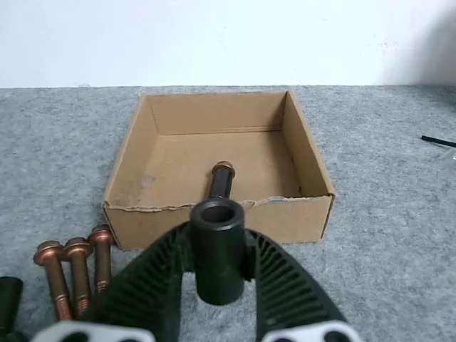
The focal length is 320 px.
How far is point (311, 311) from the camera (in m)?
0.08
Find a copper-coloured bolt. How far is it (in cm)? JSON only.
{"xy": [76, 251], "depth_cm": 22.9}
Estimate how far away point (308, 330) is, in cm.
7.2
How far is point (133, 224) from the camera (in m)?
0.22
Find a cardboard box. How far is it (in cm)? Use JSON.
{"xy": [179, 135], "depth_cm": 35.9}
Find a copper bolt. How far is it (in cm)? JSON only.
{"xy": [48, 253], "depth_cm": 22.7}
